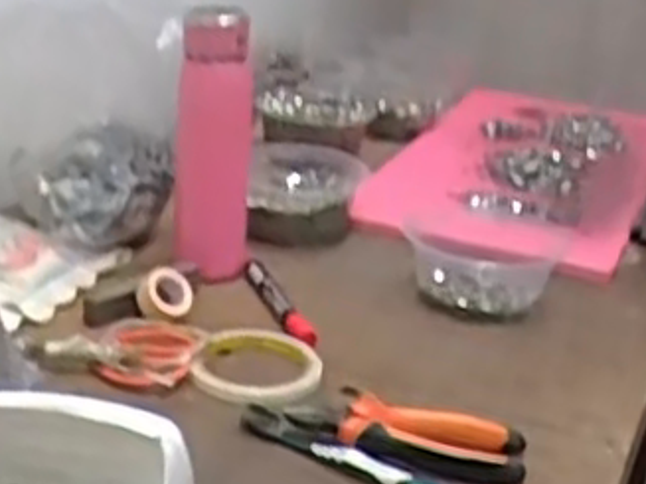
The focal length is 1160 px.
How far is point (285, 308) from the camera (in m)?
0.93
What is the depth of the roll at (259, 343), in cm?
84.5
